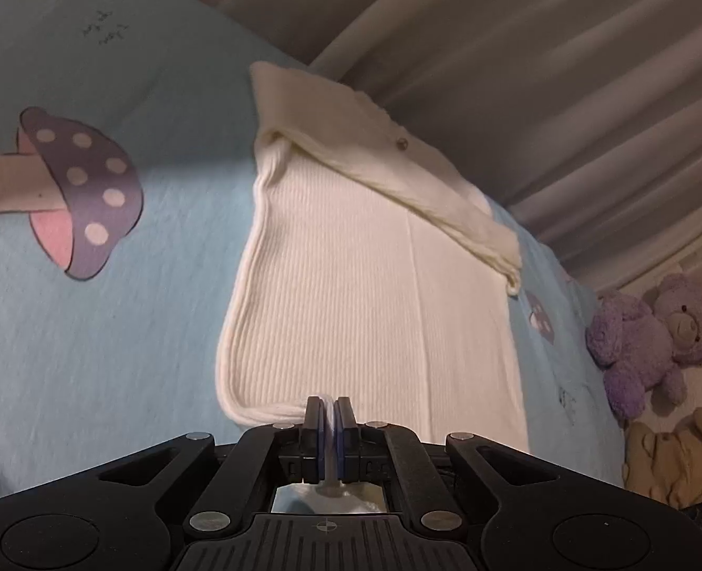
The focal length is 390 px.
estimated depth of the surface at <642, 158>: 24.6 in
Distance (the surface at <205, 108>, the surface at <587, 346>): 29.2 in
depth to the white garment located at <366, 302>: 12.1 in
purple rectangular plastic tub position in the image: No purple rectangular plastic tub in view
